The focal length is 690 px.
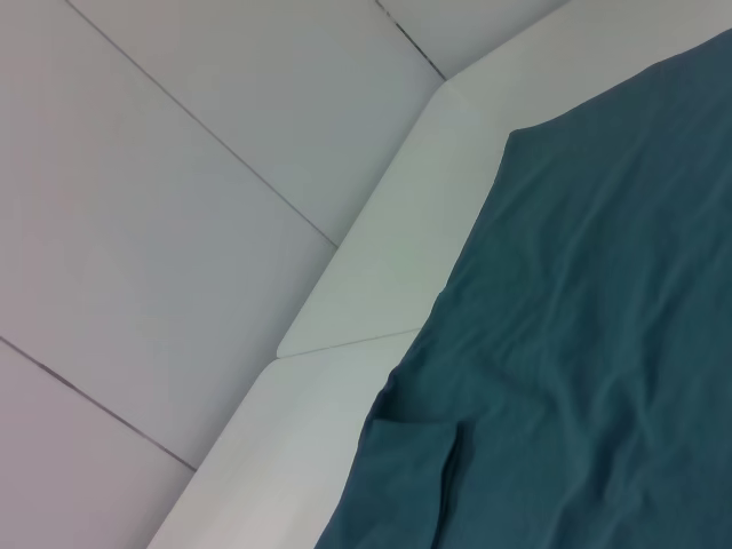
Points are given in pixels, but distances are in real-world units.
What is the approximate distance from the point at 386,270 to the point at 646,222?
373mm

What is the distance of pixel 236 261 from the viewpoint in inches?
38.78

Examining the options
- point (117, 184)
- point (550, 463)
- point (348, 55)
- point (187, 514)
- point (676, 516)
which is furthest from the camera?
point (348, 55)

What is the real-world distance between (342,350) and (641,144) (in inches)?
14.80

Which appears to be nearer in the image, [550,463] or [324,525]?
[550,463]

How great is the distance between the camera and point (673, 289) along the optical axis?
44.9 cm

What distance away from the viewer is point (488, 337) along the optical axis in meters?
0.57

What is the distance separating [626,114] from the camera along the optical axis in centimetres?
64.5

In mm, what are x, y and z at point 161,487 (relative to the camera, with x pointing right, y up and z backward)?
(-270, -269, -894)

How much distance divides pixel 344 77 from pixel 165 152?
1.085 feet

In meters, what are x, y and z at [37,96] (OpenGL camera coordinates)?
(-0.414, 0.224, -0.864)

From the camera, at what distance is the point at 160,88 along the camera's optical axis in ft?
3.12

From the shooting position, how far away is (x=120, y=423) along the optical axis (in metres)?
0.88

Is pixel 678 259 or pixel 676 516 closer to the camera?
pixel 676 516

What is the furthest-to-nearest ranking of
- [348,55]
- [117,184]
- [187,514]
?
1. [348,55]
2. [117,184]
3. [187,514]

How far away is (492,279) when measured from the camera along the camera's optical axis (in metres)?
0.63

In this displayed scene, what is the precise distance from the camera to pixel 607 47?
78.3cm

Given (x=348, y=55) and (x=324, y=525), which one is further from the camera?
(x=348, y=55)

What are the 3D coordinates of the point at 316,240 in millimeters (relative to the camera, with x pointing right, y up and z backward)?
(-87, 57, -1062)

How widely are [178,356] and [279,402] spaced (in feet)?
0.61

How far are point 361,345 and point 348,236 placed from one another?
12.59 inches

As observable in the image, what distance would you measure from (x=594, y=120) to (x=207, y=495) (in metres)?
0.58

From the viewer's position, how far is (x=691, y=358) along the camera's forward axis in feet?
1.31
